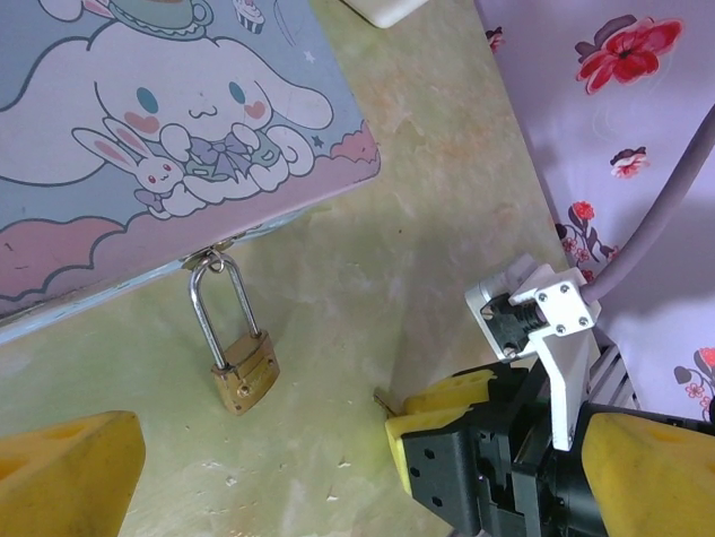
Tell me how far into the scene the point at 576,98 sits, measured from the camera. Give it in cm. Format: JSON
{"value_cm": 61.5}

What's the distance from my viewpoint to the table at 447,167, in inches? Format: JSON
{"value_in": 16.5}

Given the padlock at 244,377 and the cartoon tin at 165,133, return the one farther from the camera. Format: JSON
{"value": "padlock"}

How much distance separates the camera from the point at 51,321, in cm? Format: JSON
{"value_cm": 15.6}

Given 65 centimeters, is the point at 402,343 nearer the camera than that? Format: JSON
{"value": true}

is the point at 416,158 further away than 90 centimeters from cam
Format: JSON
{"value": false}

